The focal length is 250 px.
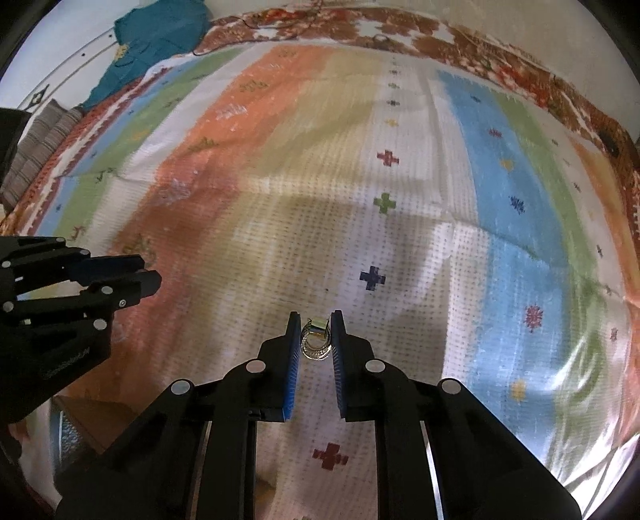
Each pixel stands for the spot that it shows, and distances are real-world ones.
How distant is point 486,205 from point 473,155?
68 millimetres

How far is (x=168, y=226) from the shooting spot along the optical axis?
0.590 ft

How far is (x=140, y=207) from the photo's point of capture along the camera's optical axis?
0.620ft

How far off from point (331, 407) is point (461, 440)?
94 mm

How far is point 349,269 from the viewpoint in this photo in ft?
0.512

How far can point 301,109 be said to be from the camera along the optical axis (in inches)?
9.32

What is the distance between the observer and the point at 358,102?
9.42 inches

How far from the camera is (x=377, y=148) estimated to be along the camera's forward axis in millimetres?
200

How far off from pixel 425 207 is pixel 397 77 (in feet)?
0.868

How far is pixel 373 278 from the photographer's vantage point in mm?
153

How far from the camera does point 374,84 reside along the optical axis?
263 millimetres

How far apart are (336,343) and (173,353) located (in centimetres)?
11.9

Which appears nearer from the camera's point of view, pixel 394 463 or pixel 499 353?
pixel 394 463

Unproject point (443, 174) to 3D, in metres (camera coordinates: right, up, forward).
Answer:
(0.109, 0.076, 0.187)

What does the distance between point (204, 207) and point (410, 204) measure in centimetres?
16.3

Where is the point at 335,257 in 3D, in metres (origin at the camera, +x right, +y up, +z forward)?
(0.010, 0.003, 0.160)

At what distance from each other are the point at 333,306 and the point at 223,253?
0.086m

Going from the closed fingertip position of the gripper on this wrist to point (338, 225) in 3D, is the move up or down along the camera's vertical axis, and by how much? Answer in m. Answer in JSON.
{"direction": "up", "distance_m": 0.062}

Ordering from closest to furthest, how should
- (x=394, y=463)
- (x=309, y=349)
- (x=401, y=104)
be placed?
(x=394, y=463), (x=309, y=349), (x=401, y=104)

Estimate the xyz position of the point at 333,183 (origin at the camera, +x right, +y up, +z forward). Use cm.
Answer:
(1.1, 6.0, 18.2)

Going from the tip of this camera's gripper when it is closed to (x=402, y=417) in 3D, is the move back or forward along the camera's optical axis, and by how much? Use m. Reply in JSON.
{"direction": "back", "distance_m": 0.078}

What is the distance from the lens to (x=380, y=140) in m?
0.205

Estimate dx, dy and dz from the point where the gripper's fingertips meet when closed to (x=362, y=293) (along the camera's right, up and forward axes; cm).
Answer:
(2.5, 1.7, 2.0)

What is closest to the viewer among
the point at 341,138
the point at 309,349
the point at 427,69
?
the point at 309,349

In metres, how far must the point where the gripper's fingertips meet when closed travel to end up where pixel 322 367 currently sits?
0.024

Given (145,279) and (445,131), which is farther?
(445,131)

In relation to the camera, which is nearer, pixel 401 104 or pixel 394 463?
pixel 394 463
